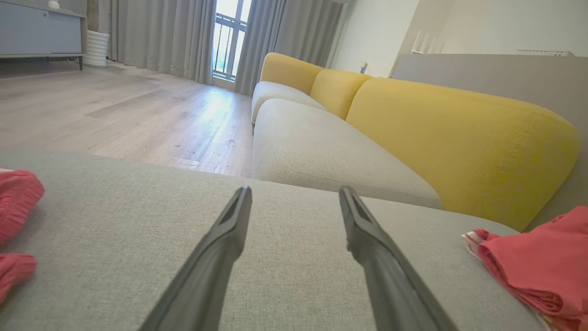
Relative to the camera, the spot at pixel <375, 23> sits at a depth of 2108 mm.
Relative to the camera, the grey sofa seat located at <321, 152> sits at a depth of 654 mm.
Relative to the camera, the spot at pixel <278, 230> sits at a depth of 259 mm.
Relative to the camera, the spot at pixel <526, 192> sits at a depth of 637 mm.
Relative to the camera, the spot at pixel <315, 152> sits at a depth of 643 mm.
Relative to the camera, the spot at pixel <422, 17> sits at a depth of 1568 mm.
